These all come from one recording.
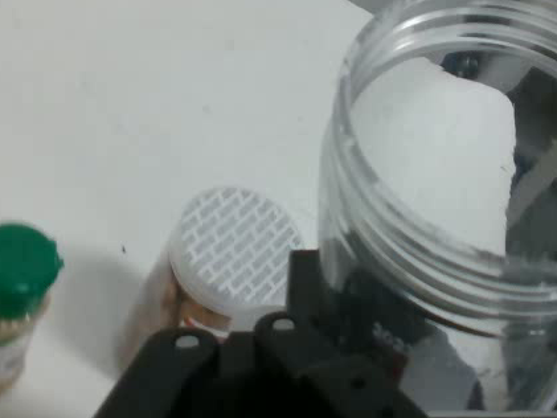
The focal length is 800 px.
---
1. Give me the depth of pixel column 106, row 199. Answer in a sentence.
Pixel column 106, row 199 sits about 0.506 m away.
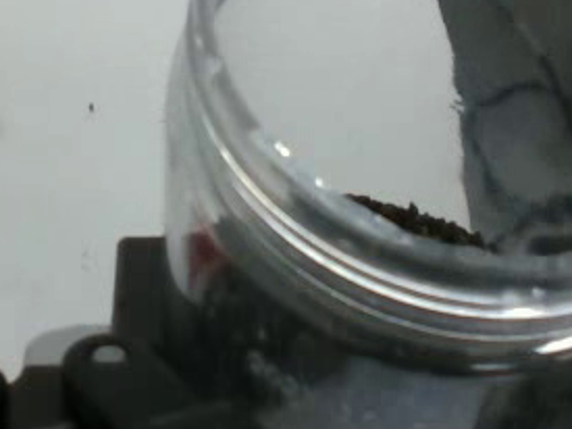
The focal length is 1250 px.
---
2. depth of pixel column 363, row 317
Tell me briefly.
Close to 0.145 m.
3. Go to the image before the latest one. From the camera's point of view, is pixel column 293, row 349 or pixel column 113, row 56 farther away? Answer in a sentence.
It would be pixel column 113, row 56.
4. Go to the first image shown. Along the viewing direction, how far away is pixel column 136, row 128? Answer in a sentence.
Its depth is about 0.551 m.
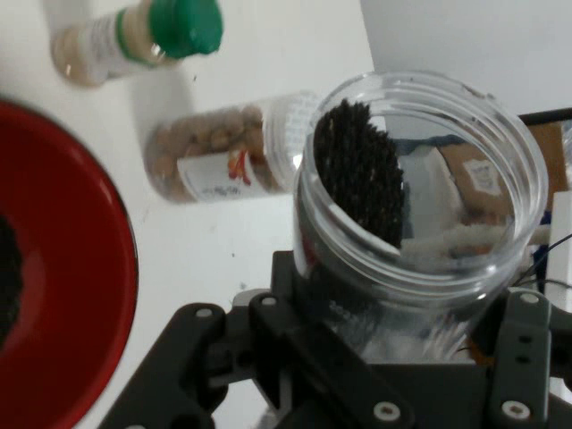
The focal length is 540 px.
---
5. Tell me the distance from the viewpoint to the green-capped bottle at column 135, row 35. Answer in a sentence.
The depth is 0.289 m.
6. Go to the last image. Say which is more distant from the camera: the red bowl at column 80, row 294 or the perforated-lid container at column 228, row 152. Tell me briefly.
Probably the perforated-lid container.
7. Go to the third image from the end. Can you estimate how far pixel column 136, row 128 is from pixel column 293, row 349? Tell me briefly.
About 0.435 m, straight-line.
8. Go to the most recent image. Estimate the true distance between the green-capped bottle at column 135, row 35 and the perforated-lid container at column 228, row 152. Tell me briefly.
Estimated: 0.086 m.
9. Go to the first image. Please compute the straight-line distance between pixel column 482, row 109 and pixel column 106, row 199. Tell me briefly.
Close to 0.358 m.
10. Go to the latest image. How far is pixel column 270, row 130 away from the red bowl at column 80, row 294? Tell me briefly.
About 0.140 m apart.
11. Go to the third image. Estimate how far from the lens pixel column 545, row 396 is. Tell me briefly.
Roughly 0.099 m from the viewpoint.
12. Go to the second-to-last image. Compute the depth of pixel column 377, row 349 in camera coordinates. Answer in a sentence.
It's roughly 0.147 m from the lens.
